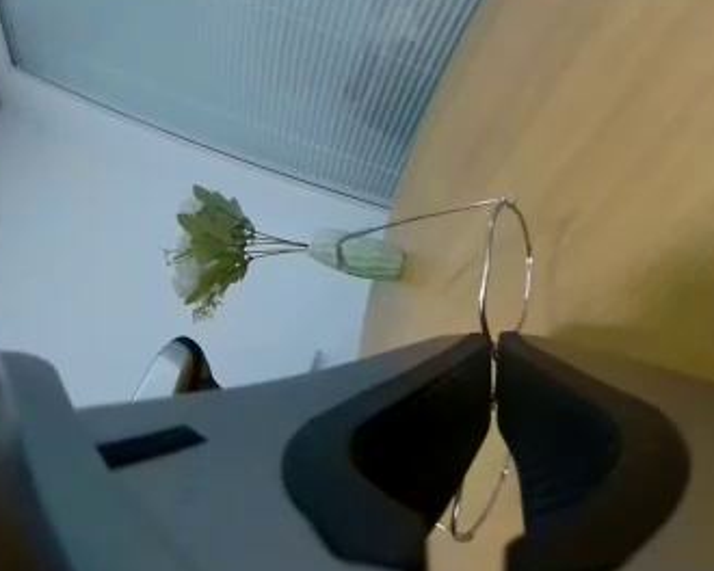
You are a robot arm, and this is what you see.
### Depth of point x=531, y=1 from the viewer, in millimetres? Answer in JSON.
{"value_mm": 209}

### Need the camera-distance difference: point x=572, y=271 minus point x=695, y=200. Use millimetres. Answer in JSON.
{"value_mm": 62}

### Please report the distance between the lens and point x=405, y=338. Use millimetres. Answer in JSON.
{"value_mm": 378}

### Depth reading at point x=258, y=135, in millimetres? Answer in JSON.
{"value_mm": 988}

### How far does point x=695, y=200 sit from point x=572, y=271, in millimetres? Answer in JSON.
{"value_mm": 65}

